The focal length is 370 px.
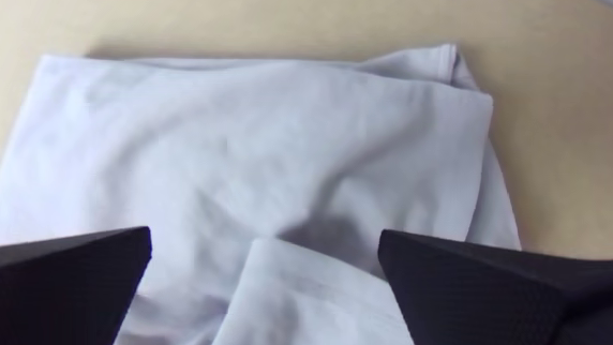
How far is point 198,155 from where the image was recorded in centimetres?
16.5

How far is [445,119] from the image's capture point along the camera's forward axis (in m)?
0.18

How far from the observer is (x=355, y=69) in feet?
0.66

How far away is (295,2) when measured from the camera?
23.9 centimetres

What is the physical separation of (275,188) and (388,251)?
0.229 ft

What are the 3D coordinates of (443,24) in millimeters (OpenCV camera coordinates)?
(97, -100, 228)

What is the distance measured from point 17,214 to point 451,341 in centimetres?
24.1

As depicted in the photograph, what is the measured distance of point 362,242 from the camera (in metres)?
0.16

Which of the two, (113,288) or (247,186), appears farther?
(247,186)

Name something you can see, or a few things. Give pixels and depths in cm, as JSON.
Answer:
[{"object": "shirt", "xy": [236, 135], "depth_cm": 16.5}]

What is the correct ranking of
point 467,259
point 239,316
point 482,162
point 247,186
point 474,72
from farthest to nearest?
point 474,72 > point 482,162 > point 247,186 > point 239,316 > point 467,259

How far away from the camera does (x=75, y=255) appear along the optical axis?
63 mm

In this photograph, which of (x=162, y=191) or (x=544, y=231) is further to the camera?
(x=544, y=231)

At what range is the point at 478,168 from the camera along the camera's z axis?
0.581 feet

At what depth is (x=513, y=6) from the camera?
0.752 feet

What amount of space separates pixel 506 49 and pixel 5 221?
14.13 inches

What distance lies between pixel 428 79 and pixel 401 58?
2.0 centimetres

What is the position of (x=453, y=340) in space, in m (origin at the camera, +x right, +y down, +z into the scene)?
(0.034, 0.038, 0.073)
